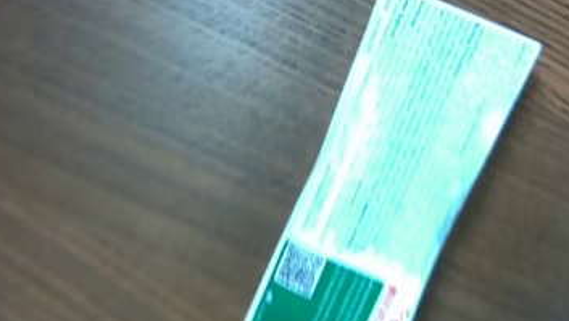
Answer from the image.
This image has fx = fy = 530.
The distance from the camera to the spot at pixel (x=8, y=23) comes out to 210 millimetres.
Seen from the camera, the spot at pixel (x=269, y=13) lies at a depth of 192 millimetres.
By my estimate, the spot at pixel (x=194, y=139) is 199 millimetres from the camera.
